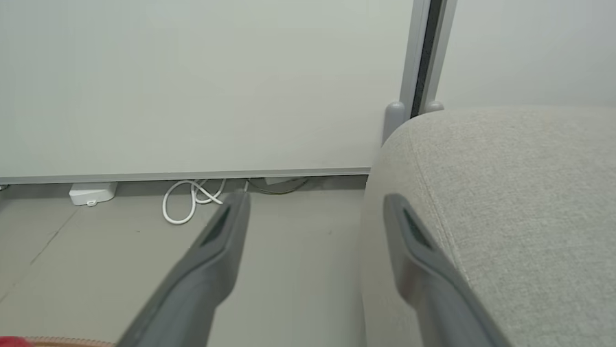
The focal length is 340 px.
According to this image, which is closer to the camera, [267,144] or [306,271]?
[306,271]

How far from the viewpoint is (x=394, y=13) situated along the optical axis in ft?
1.912

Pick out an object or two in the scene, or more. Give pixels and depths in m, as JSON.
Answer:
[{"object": "seat", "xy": [569, 250], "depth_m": 0.204}]

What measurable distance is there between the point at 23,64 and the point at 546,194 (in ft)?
2.733

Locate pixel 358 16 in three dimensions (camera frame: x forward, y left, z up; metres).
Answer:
(0.586, -0.088, 0.272)

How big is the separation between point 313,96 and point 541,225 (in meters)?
0.507

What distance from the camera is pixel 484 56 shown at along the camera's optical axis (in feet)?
2.051

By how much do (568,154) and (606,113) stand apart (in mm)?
154

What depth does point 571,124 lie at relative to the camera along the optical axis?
1.115 feet

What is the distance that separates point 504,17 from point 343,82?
1.001 feet

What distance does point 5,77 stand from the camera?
25.11 inches

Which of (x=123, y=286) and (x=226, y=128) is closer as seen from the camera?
(x=123, y=286)

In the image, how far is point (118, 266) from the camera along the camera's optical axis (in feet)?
2.147

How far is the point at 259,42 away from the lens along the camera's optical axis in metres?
0.609

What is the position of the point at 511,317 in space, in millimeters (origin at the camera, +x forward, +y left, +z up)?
(183, -117, -83)

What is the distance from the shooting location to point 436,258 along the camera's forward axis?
7.7cm

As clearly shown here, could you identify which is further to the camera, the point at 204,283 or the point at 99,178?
the point at 99,178

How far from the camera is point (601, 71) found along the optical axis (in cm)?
63.2
